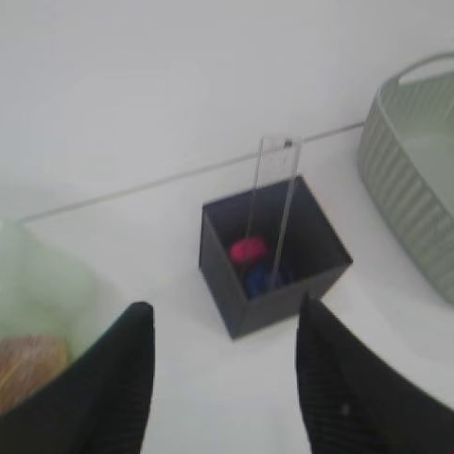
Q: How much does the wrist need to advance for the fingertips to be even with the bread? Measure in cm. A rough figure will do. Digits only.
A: 13
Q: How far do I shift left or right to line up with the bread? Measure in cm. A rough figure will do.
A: 13 left
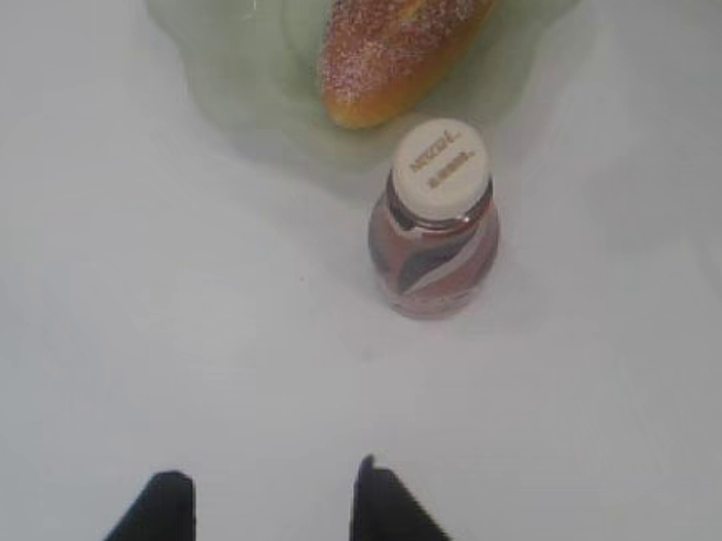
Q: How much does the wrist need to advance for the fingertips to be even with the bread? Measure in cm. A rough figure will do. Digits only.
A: 31
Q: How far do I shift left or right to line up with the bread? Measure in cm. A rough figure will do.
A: 7 right
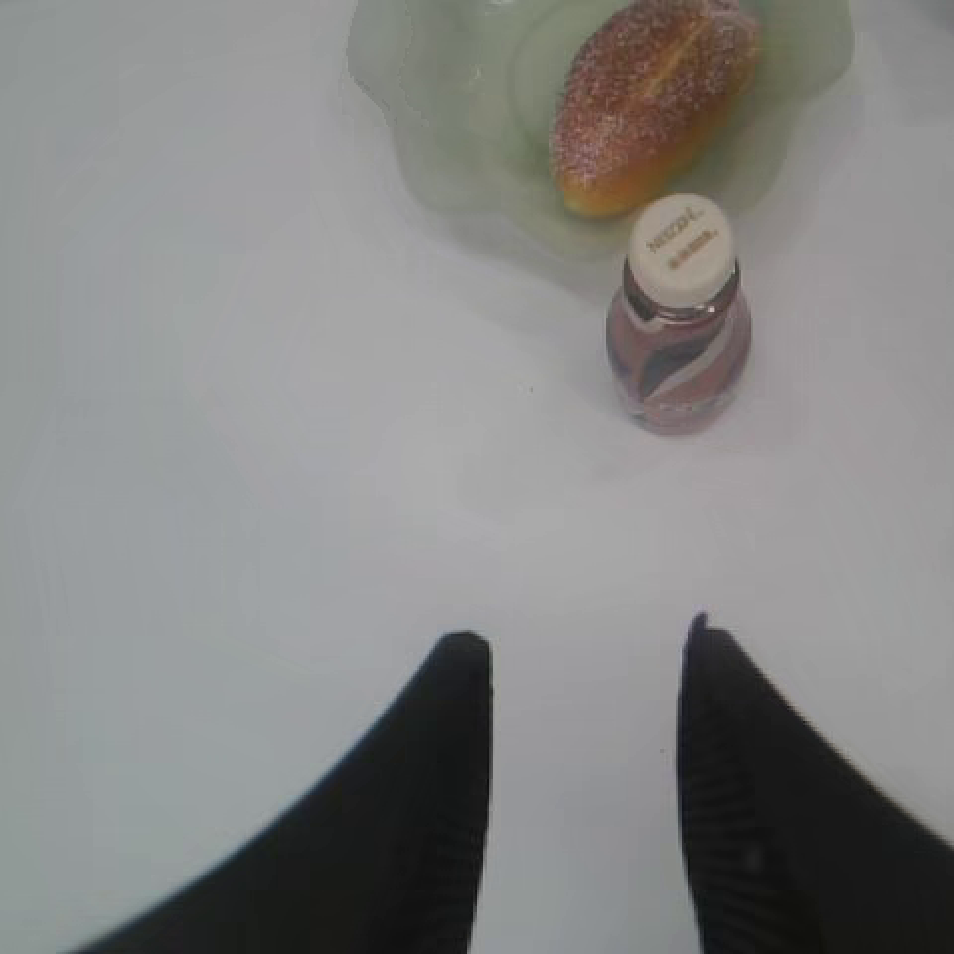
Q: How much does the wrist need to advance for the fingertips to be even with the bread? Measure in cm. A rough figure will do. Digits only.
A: 34
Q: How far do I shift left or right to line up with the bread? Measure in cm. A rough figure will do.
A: 3 right
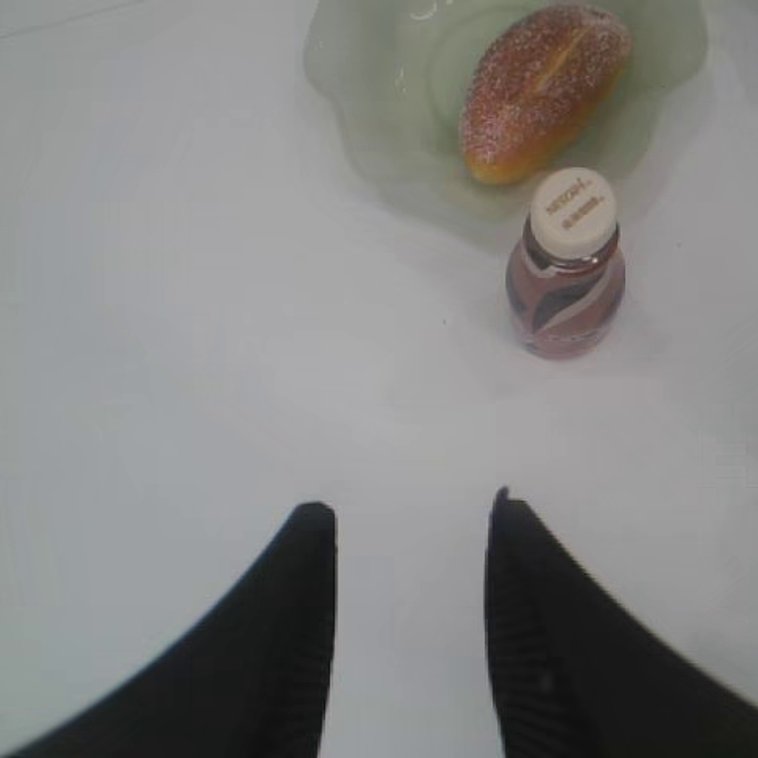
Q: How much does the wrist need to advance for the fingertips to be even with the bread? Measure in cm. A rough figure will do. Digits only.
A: 33
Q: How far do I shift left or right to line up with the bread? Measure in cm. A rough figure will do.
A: 7 right
